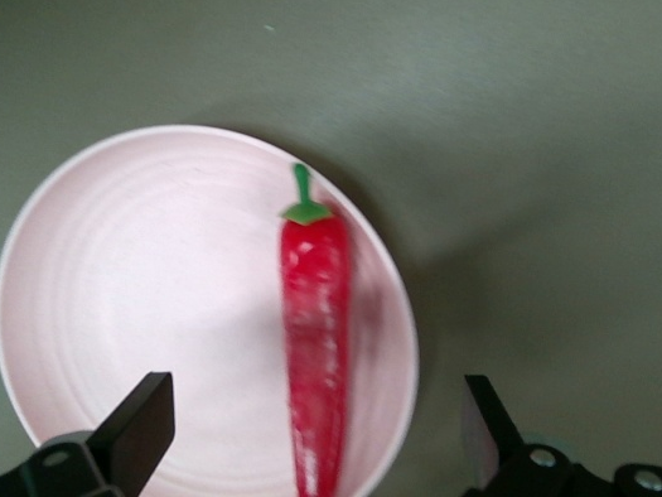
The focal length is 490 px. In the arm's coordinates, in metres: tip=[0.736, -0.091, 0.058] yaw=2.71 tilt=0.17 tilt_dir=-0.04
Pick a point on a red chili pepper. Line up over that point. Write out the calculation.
Red chili pepper: at (314, 241)
Spot straight below the gripper: (341, 333)
Offset right in the picture ~ -0.010 m
Offset up in the picture ~ 0.041 m
Picture right, in the arm's axes = (cos(yaw), sin(yaw)) = (cos(2.71), sin(2.71)) = (-0.908, 0.418)
Picture up, in the arm's axes = (-sin(yaw), cos(yaw)) = (-0.418, -0.908)
Move = offset right * picture right + offset up * picture up = -0.010 * (-0.908, 0.418) + 0.041 * (-0.418, -0.908) = (-0.008, -0.041) m
Target = tip + move = (0.736, -0.091) + (-0.008, -0.041) = (0.728, -0.132) m
Distance to move = sqrt((-0.008)**2 + (-0.041)**2) = 0.042 m
Lined up before moving (within 0.02 m)? 0.042 >= 0.02, so no
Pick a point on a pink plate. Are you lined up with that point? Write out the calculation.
Pink plate: at (138, 264)
Spot straight below the gripper: (341, 333)
Offset right in the picture ~ -0.104 m
Offset up in the picture ~ 0.021 m
Picture right, in the arm's axes = (cos(yaw), sin(yaw)) = (cos(2.71), sin(2.71)) = (-0.908, 0.418)
Picture up, in the arm's axes = (-sin(yaw), cos(yaw)) = (-0.418, -0.908)
Move = offset right * picture right + offset up * picture up = -0.104 * (-0.908, 0.418) + 0.021 * (-0.418, -0.908) = (0.086, -0.063) m
Target = tip + move = (0.736, -0.091) + (0.086, -0.063) = (0.822, -0.154) m
Distance to move = sqrt(0.086**2 + (-0.063)**2) = 0.107 m
Lined up (within 0.02 m)? 0.107 >= 0.02, so no
